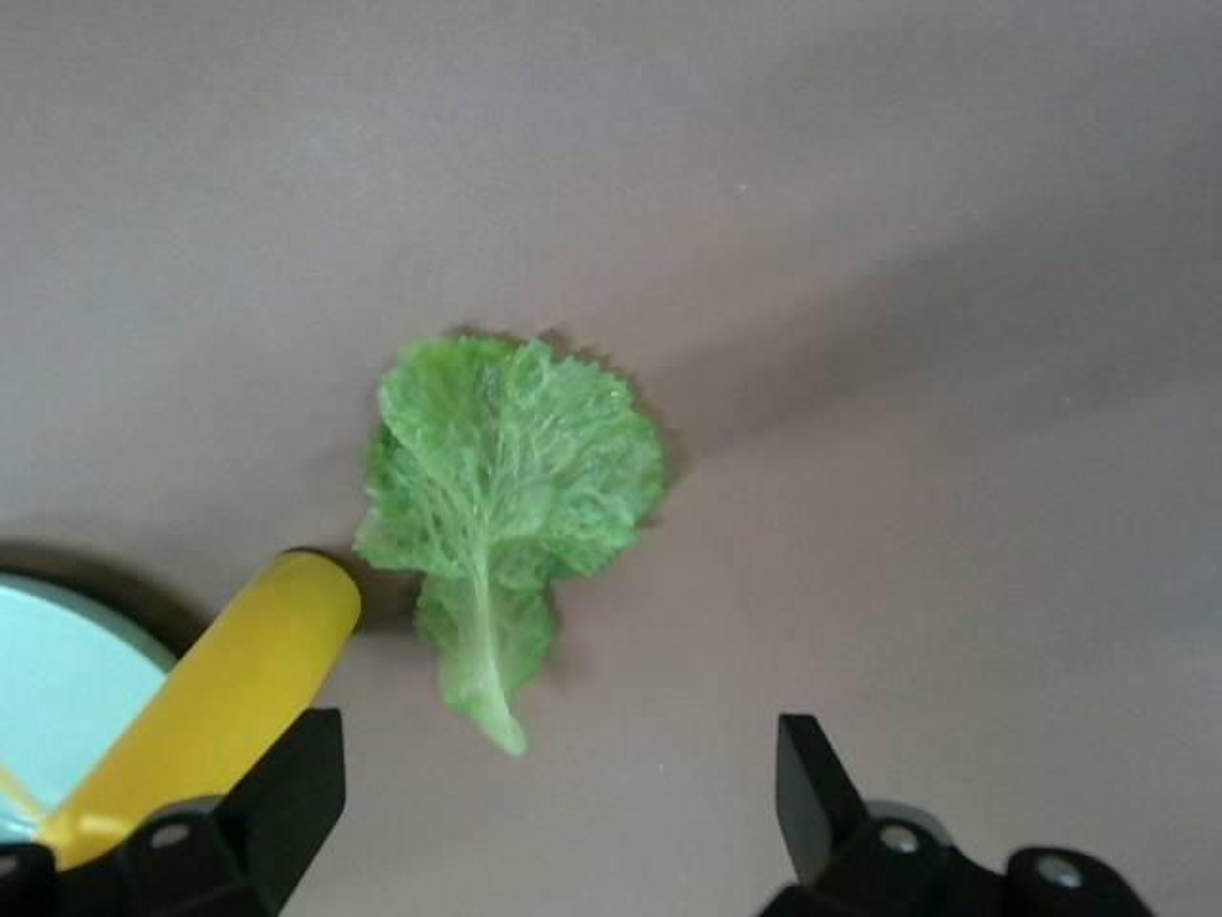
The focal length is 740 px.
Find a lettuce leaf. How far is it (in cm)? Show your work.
Position in the image: (506, 478)
Endpoints: (365, 455), (584, 575)
Size in the image = √((584 − 365)² + (575 − 455)²) = 250 px
Real size ≈ 10.3 cm
Depth = focal length × real size ÷ size in the image = 740 × 10.3 ÷ 250 = 30.5 cm
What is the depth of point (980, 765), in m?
0.353
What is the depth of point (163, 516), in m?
0.315
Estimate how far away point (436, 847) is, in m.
0.399
